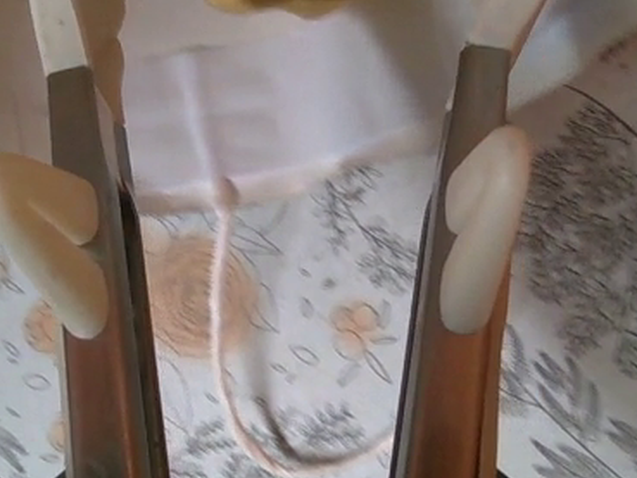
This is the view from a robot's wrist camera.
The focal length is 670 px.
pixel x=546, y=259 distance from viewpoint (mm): 197
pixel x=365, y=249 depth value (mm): 206
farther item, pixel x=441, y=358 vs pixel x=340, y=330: pixel x=340, y=330
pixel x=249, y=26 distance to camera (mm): 212
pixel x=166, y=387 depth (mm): 218
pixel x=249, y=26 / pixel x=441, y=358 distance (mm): 158
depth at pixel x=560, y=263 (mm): 197
